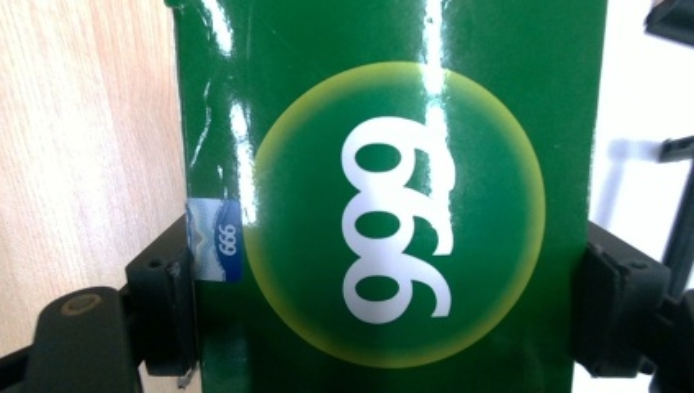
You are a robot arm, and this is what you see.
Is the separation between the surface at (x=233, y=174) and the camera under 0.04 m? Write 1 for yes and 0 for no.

0

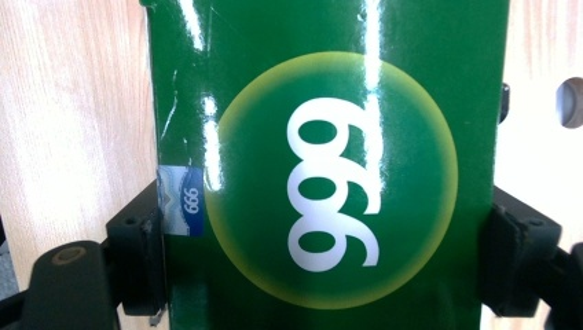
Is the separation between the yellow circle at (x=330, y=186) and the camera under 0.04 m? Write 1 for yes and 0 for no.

0

